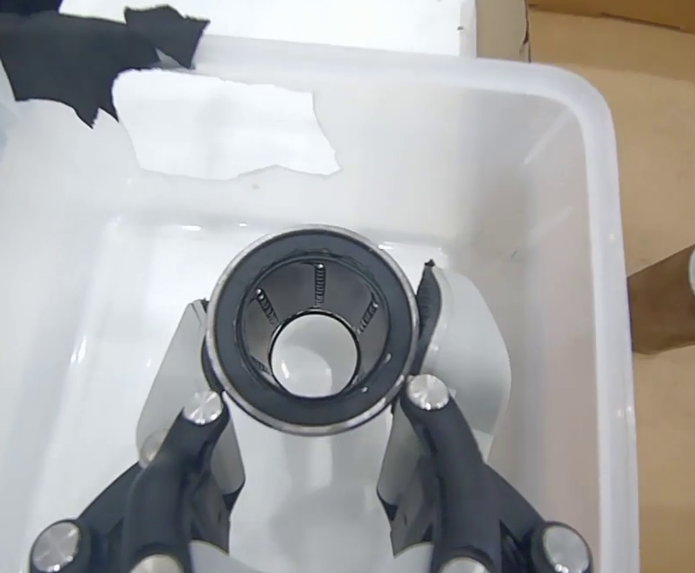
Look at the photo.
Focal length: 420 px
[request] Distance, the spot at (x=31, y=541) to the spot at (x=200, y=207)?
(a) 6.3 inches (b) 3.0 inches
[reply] a
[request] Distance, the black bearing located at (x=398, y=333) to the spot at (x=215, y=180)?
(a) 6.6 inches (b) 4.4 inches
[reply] b
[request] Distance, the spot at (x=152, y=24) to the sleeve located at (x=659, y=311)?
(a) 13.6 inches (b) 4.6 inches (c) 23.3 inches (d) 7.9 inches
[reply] d
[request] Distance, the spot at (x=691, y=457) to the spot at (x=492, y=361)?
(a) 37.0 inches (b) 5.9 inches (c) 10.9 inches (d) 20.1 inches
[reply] b
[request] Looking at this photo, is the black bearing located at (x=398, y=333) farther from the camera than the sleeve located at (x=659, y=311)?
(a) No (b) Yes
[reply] a
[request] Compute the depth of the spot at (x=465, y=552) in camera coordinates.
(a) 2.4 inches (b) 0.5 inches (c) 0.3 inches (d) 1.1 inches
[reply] a
